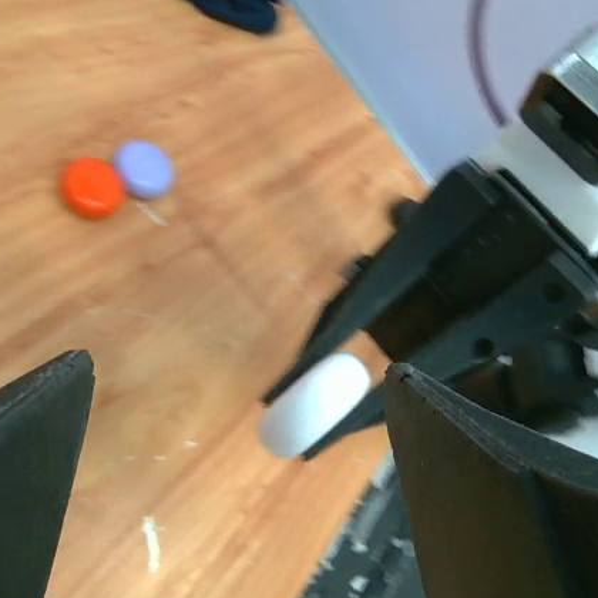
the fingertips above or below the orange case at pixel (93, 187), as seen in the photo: below
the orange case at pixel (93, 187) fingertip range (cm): 30
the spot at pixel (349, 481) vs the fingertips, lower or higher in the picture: lower
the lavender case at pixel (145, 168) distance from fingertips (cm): 33
